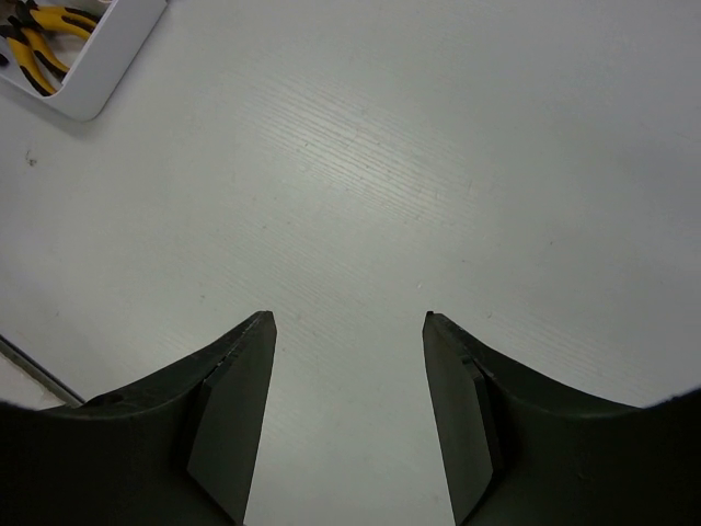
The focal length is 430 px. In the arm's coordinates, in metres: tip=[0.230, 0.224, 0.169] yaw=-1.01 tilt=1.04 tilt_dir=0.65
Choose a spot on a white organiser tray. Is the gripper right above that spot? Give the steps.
White organiser tray: at (99, 63)
Going straight down, the gripper lands at: (384, 329)
Offset right in the picture ≈ -0.230 m
Offset up in the picture ≈ 0.217 m
Picture right, in the arm's axes = (cos(yaw), sin(yaw)) = (cos(-1.01), sin(-1.01)) = (0.532, -0.847)
Picture up, in the arm's axes = (-sin(yaw), cos(yaw)) = (0.847, 0.532)
Move = offset right · picture right + offset up · picture up = -0.230 · (0.532, -0.847) + 0.217 · (0.847, 0.532) = (0.061, 0.310) m
Goal = tip + move = (0.230, 0.224) + (0.061, 0.310) = (0.291, 0.534) m
Distance to move = √(0.061² + 0.310²) = 0.316 m
Lined up (within 0.02 m)? 0.316 ≥ 0.02, so no
